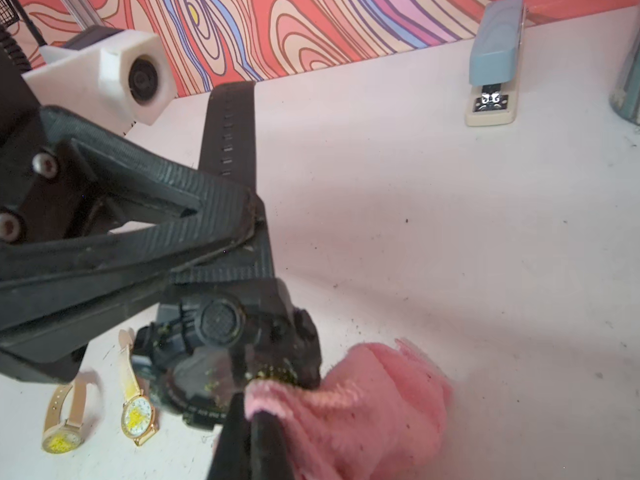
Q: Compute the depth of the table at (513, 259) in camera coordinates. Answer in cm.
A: 27.2 cm
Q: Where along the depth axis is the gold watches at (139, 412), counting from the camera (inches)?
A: 10.6 in
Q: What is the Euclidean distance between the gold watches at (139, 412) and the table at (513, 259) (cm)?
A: 32.0 cm
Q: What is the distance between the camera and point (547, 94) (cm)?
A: 35.6 cm
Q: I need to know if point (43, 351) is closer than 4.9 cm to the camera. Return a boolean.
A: false
